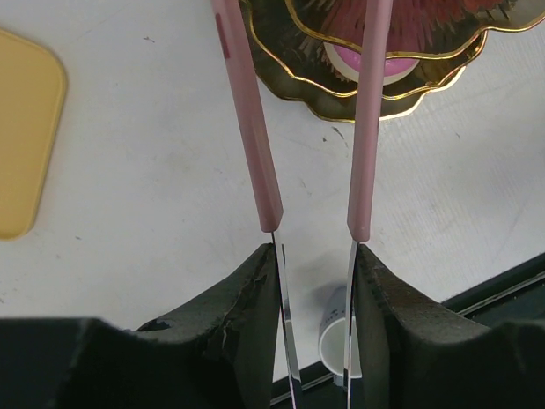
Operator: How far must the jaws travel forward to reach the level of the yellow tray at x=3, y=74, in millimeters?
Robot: 268
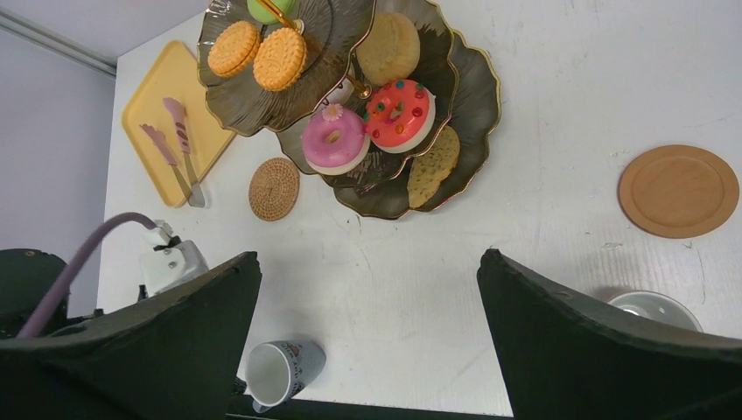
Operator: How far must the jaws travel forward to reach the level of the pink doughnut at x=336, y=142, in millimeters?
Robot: 198
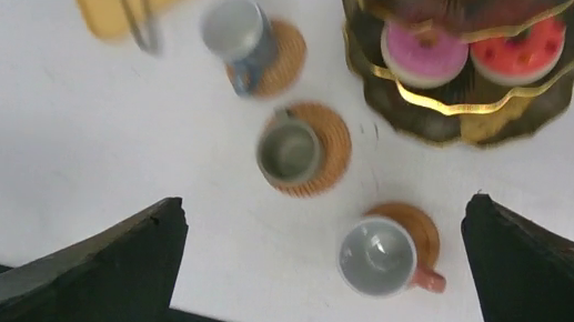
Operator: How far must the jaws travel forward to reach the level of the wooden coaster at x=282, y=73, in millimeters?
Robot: 343
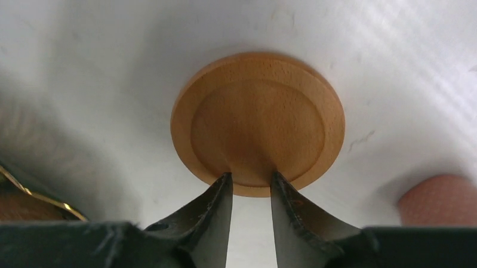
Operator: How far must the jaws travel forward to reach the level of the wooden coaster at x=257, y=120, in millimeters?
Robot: 10
